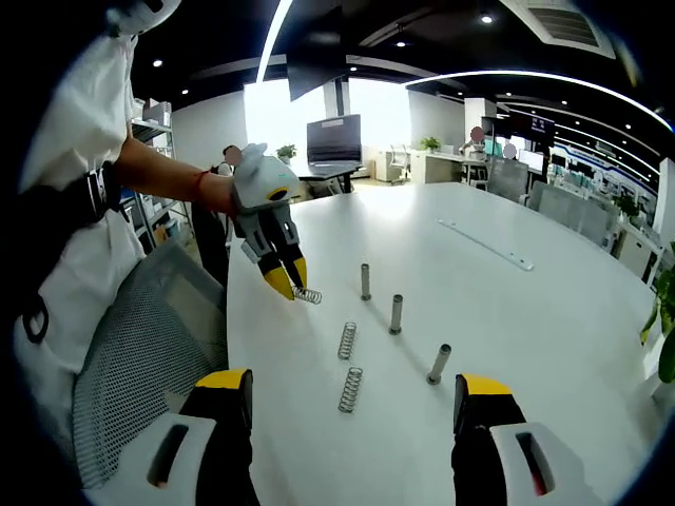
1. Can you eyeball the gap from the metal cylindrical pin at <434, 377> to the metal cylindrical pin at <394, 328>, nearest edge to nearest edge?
3.0 in.
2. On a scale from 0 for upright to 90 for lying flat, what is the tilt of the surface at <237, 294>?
90 degrees.
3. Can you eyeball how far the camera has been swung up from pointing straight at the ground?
61 degrees.
